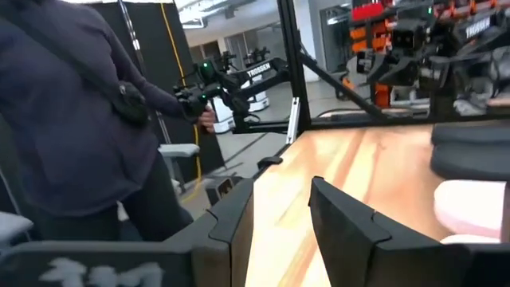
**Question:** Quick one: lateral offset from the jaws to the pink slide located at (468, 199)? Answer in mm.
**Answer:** I'd say 200mm to the right.

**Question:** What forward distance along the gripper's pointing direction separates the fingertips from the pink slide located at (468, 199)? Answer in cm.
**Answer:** That'd be 12.2cm.

